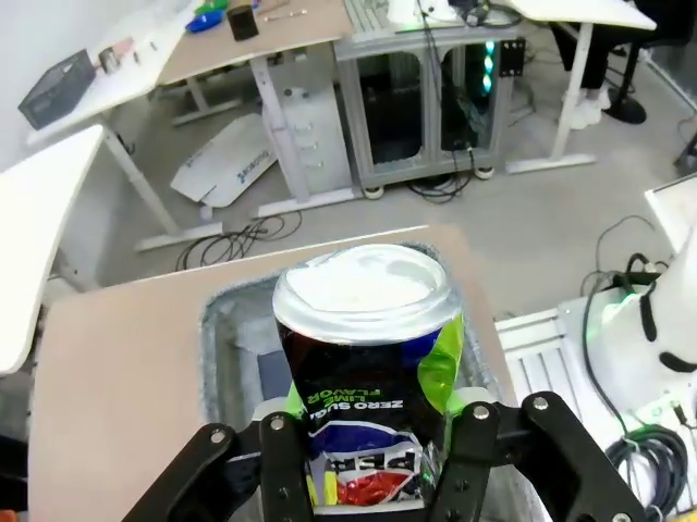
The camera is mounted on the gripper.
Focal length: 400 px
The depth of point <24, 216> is 0.6 m.
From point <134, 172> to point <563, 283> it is 1.6 m.
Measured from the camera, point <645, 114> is 1.7 m away.
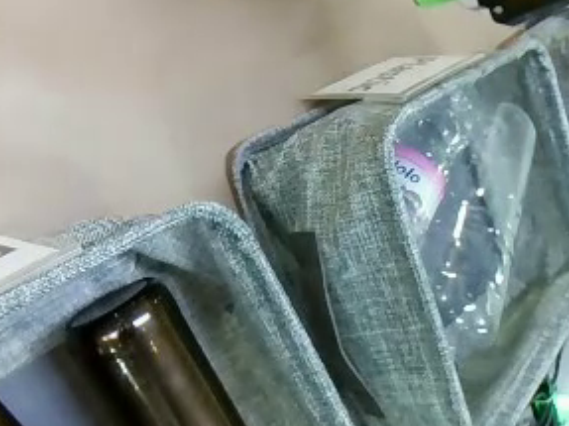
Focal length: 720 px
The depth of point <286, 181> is 0.4 m.
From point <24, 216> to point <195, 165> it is 0.1 m.
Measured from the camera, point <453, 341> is 0.5 m away.
